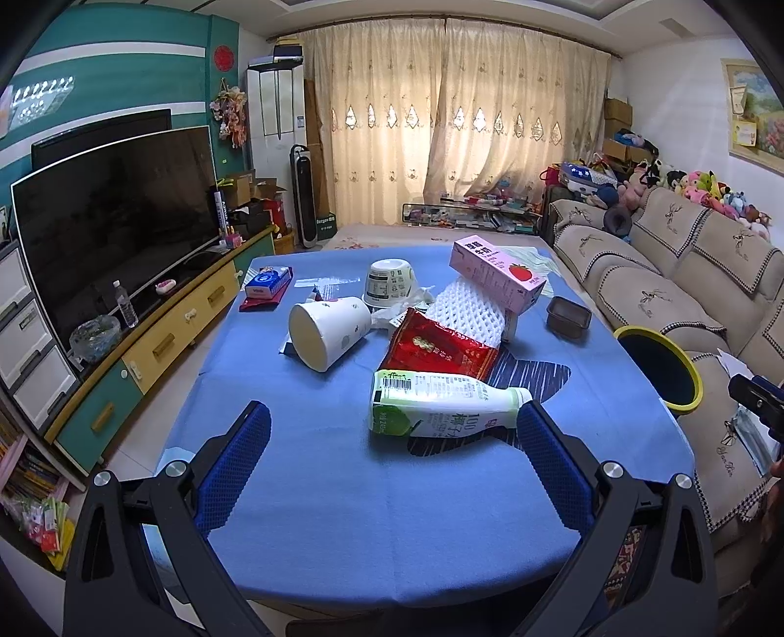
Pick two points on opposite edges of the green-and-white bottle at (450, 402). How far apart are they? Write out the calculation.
Real size ≈ 5.9 cm
Opposite edges: (448, 438), (453, 374)
Apparent size = √((453 − 448)² + (438 − 374)²) = 64 px
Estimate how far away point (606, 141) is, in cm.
180.8
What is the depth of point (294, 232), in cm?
243.7
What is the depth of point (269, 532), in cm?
19.2
